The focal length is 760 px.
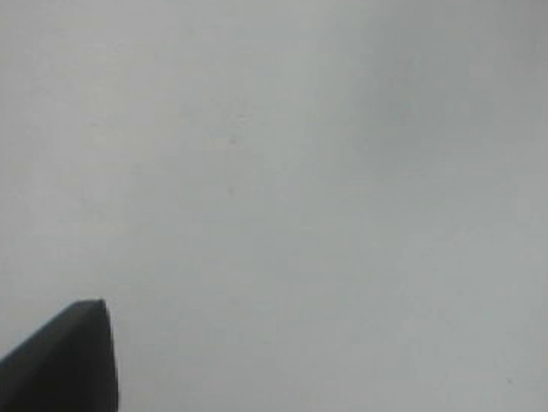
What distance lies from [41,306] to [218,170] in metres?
0.099

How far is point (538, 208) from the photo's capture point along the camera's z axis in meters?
0.333

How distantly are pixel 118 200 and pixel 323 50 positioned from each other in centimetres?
11.0

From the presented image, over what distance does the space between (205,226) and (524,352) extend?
15.8 cm

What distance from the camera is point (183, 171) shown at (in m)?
0.332

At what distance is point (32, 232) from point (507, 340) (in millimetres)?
218

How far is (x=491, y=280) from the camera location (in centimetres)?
34.2

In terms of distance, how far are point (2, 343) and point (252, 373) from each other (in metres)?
0.111

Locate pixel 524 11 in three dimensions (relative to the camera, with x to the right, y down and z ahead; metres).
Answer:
(0.107, -0.083, 0.312)

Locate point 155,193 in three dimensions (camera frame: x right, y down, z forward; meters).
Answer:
(-0.052, -0.006, 0.335)

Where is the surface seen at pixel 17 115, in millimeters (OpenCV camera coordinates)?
(-108, -38, 327)

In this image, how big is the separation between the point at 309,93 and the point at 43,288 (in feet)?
0.477

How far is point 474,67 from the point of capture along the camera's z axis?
0.318m

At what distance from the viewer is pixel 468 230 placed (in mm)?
337

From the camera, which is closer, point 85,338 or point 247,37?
point 85,338

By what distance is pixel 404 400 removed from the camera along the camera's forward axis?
357 mm

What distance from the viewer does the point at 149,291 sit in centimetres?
34.6

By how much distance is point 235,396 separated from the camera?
0.358 meters

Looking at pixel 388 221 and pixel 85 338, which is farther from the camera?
pixel 388 221

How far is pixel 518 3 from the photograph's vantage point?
311 mm

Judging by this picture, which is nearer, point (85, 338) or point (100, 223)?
point (85, 338)
